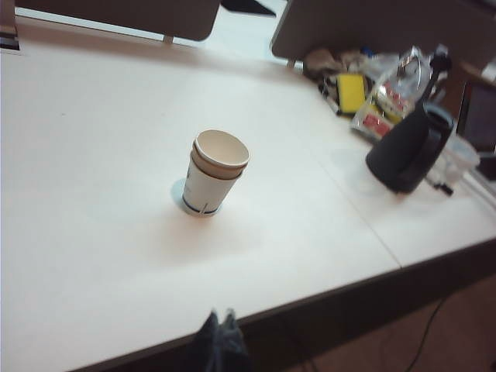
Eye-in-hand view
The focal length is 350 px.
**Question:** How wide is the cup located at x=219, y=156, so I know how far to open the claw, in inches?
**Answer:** 2.4 inches

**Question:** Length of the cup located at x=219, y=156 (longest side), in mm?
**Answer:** 119 millimeters

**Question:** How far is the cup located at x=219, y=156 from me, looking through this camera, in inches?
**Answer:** 17.3 inches

